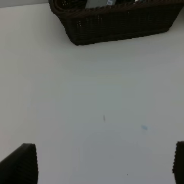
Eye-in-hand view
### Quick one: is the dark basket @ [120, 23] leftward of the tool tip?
No

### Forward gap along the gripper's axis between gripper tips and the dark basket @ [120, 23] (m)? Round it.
0.43 m

